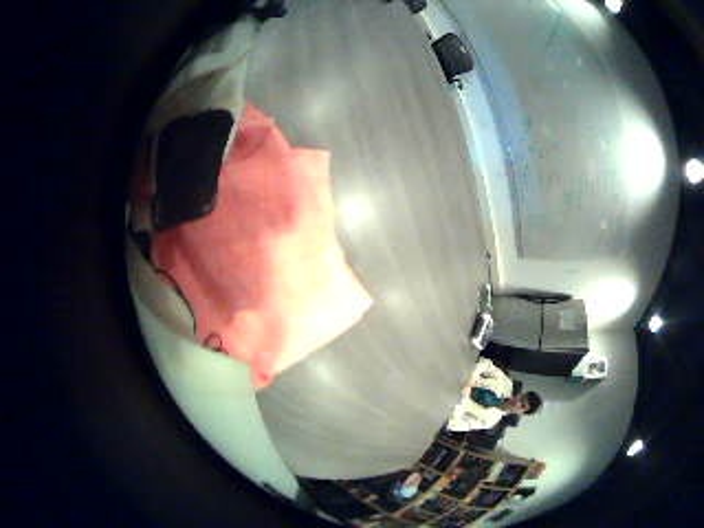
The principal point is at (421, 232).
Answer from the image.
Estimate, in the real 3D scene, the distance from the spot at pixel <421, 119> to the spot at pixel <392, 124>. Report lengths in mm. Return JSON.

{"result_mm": 143}

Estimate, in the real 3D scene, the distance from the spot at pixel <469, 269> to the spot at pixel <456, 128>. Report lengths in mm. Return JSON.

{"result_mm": 603}

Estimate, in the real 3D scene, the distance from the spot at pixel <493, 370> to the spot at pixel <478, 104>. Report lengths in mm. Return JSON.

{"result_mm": 2441}

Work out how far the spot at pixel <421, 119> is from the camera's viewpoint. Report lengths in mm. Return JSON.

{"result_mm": 427}

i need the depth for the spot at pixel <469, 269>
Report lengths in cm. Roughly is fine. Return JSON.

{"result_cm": 64}

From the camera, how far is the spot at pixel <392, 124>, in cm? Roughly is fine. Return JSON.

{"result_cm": 33}

